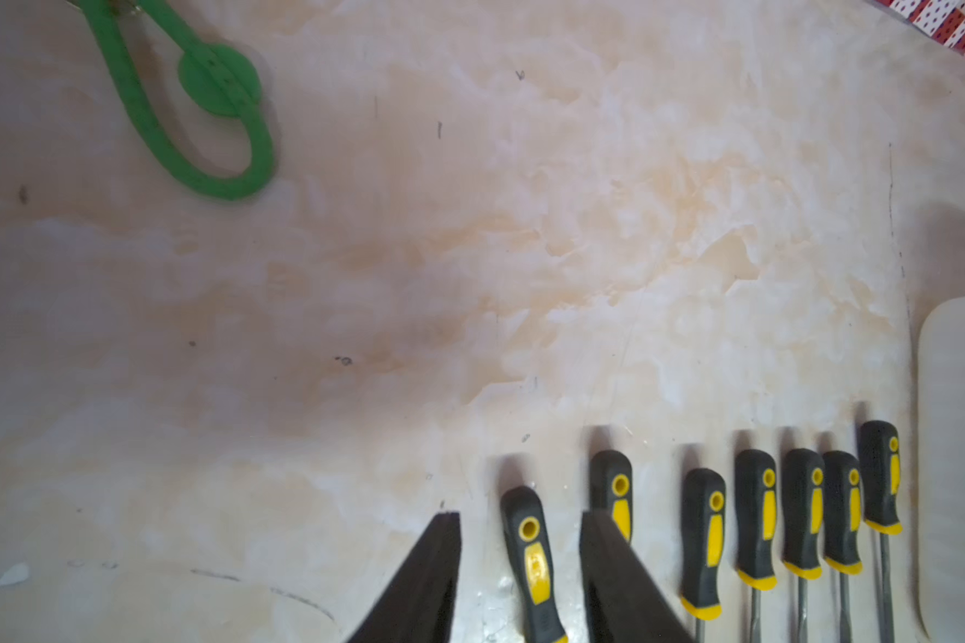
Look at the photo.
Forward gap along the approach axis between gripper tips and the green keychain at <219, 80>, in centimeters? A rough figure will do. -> 8
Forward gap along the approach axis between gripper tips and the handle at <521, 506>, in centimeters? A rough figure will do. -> 3
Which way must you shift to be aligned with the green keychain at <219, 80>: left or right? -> left
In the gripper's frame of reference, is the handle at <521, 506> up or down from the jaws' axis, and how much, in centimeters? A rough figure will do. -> down 3
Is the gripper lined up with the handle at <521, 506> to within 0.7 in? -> no
